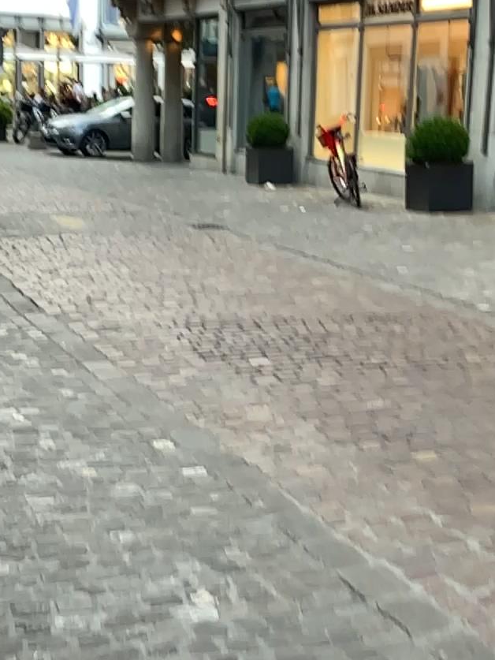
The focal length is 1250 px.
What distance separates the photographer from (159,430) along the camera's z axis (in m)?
4.96

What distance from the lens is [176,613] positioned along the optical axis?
3.24 meters

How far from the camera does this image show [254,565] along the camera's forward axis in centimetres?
360

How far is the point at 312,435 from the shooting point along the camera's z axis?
194 inches

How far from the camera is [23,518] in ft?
12.8

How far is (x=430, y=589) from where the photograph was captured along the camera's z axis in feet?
11.3
